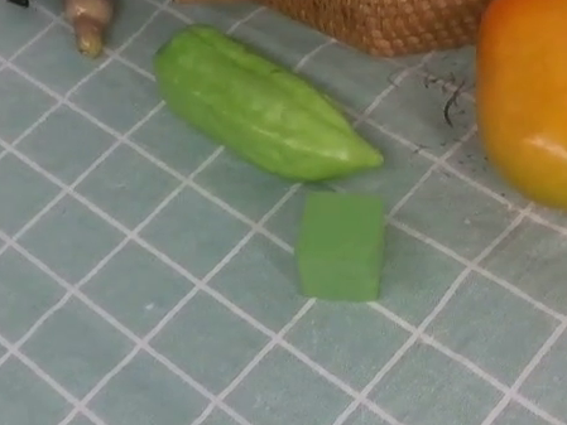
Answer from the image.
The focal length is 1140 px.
Tell me the distance from the camera to the surface at 182,164.
A. 32.4 inches
B. 11.1 inches
C. 22.7 inches
D. 15.9 inches
C
Quick sanity check: the surface at 364,273 more than 7.8 inches out from the camera?
A. Yes
B. No
A
How far apart, point to point, are the surface at 10,158 and the surface at 364,273?
A. 4.4 inches
B. 8.3 inches
B
Depth estimate for the surface at 392,279, please.
A. 20.4 inches
B. 43.7 inches
A
Give the depth of the surface at 23,218 relative to the camera.
A. 11.3 inches
B. 22.5 inches
C. 89.6 inches
D. 44.9 inches
B
